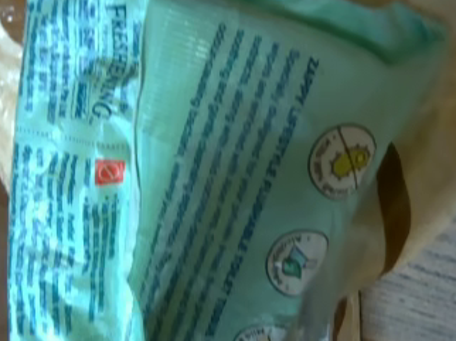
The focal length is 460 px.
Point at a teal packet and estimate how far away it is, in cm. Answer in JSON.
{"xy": [225, 89], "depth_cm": 7.0}
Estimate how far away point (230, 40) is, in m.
0.068
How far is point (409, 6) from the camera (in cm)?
8.0
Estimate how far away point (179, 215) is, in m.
0.078
